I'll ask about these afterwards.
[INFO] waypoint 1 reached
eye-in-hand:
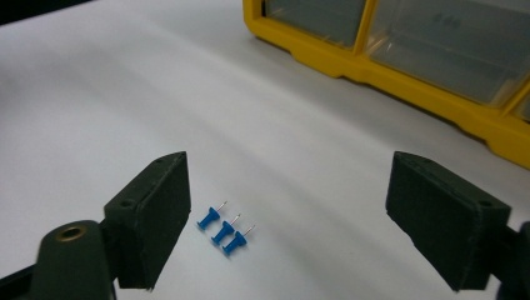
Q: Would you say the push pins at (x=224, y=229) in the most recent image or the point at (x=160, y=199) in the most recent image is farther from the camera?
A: the push pins at (x=224, y=229) in the most recent image
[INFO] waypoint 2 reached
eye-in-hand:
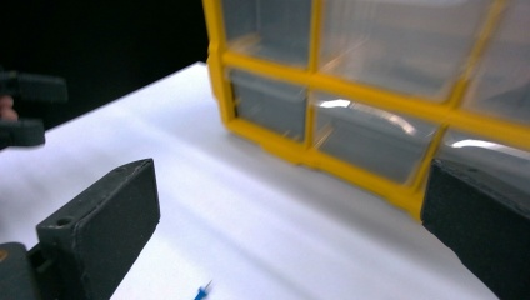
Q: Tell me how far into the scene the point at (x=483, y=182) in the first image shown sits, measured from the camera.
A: 185 millimetres
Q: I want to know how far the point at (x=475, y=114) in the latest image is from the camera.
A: 197 millimetres
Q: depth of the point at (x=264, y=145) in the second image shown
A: 357 millimetres
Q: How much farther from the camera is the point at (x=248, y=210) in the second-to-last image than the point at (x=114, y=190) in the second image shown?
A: 103 millimetres
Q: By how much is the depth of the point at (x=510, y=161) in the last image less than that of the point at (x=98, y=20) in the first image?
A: 161 millimetres
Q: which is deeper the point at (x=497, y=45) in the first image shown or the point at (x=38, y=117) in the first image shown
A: the point at (x=38, y=117) in the first image shown
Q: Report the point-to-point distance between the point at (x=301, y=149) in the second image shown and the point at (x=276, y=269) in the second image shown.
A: 142 millimetres
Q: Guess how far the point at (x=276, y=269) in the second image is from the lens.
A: 239 millimetres
